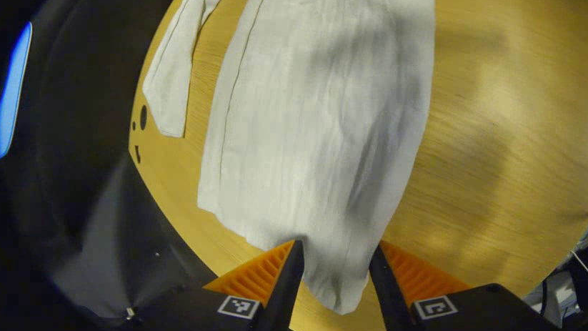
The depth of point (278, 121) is 15.7 centimeters.
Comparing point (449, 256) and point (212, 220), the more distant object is point (212, 220).
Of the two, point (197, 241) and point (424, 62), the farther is point (197, 241).
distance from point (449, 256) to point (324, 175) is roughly 9.7 centimeters
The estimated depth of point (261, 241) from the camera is 18.0 centimeters.
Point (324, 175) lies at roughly 13.9 centimeters from the camera.
